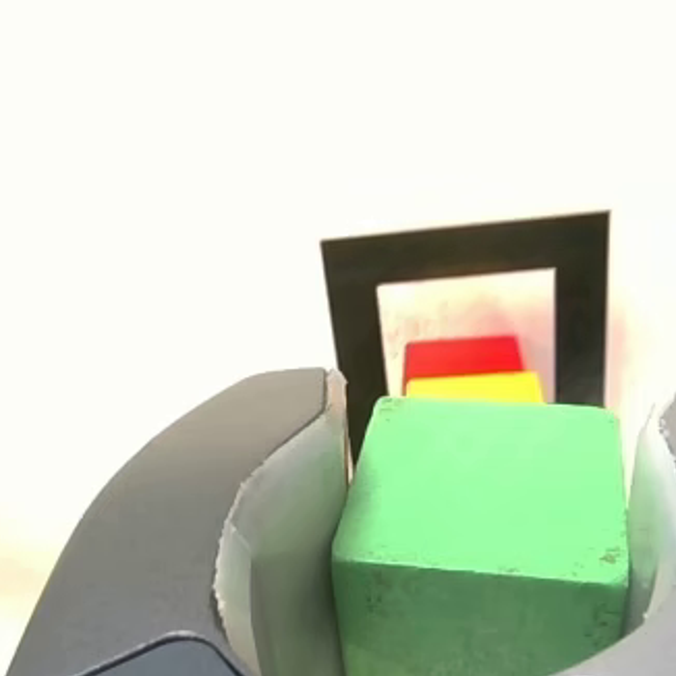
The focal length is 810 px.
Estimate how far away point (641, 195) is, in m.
0.263
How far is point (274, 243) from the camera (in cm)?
28.3
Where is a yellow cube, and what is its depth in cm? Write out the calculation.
Position in the image: (507, 384)
Opposite edges: (407, 386), (540, 386)
Span in pixels = 540 - 407 = 133 px
Physical span ~ 4.2 cm
Depth = focal length * physical span / span in pixels = 810 * 4.2 / 133 = 25.6 cm
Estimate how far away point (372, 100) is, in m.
0.257
